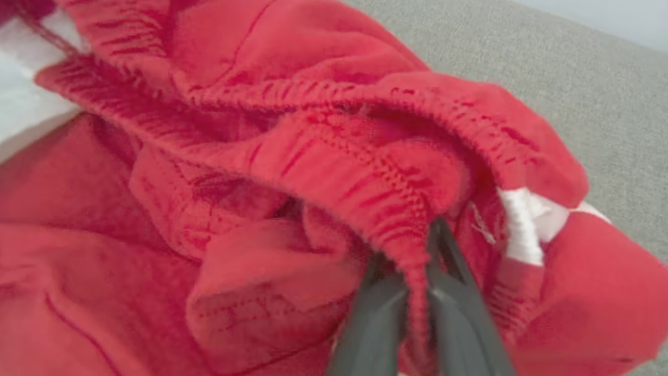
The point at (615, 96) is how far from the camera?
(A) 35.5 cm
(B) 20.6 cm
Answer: (B) 20.6 cm
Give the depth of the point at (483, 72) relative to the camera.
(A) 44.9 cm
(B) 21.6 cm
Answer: (B) 21.6 cm
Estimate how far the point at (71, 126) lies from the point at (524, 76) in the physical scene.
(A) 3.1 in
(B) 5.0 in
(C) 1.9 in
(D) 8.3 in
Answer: (D) 8.3 in
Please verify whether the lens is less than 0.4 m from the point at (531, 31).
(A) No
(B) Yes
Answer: (B) Yes
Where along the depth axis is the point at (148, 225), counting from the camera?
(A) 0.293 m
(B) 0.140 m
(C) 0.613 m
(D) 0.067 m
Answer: (B) 0.140 m
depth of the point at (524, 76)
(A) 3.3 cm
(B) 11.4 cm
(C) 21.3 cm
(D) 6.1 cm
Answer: (C) 21.3 cm
